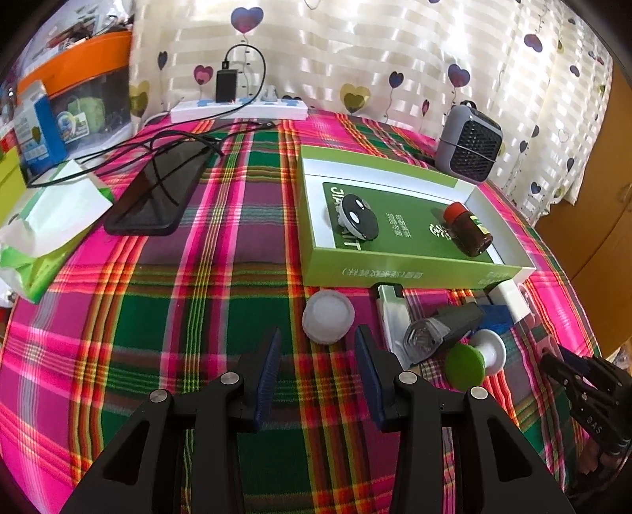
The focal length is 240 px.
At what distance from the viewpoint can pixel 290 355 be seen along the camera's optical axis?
126mm

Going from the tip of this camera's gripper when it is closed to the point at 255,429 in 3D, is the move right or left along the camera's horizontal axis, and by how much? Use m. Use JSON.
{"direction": "left", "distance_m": 0.019}

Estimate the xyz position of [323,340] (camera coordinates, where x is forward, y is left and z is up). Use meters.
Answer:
(0.128, -0.004, -0.039)

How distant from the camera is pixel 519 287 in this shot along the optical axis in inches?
7.22

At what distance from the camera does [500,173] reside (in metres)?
0.597

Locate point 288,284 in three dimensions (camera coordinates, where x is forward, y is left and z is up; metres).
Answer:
(0.155, 0.018, -0.010)

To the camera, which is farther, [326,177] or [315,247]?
[326,177]

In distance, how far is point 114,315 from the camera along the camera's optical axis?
0.114m

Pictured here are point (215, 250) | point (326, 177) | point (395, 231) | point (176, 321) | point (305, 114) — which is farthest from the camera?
point (305, 114)

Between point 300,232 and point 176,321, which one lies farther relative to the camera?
point 300,232

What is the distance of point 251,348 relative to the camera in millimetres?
124

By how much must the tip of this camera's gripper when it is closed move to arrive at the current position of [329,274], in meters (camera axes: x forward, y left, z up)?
(0.017, -0.009, 0.031)

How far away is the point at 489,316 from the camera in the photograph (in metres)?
0.151

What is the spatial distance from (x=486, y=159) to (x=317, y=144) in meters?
0.287

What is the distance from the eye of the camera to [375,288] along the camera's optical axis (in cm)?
15.9

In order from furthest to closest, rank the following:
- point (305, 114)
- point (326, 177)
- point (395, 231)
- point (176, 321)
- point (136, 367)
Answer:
1. point (305, 114)
2. point (326, 177)
3. point (395, 231)
4. point (176, 321)
5. point (136, 367)

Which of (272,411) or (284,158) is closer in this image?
(272,411)

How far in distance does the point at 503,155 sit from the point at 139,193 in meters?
0.903

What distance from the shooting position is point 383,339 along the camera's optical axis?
0.454ft

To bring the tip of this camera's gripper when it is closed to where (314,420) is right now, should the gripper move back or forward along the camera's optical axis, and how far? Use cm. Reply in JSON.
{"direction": "back", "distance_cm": 2.5}

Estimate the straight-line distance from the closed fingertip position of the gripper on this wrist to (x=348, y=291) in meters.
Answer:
0.041

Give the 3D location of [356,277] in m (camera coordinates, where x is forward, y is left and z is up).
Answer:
(0.152, -0.026, -0.006)

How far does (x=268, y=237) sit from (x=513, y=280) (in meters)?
0.228

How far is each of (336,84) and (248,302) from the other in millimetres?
512

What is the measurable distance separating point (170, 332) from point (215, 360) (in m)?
0.033

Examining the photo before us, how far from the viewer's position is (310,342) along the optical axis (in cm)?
13.3
